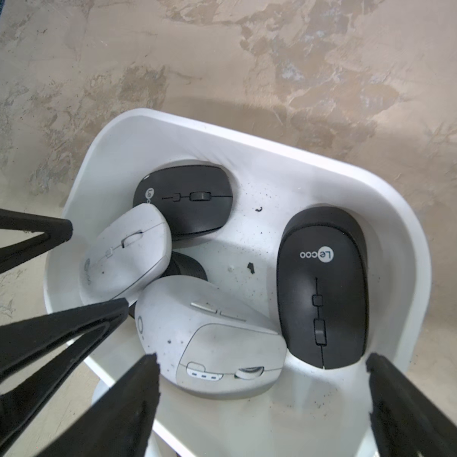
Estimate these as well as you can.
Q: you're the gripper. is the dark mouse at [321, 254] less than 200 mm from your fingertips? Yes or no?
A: Yes
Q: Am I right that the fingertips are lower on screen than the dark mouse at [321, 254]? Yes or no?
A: Yes
